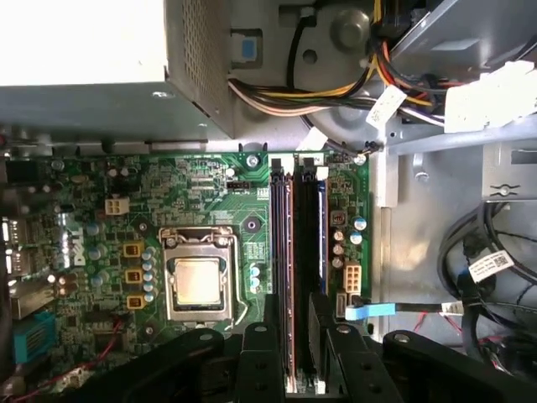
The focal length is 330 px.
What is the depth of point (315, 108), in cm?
22.3
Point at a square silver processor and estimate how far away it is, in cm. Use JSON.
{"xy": [196, 285], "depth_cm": 22.7}
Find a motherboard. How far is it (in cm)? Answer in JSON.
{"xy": [164, 245], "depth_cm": 22.6}
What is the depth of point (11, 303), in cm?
18.6
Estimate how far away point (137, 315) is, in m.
0.234
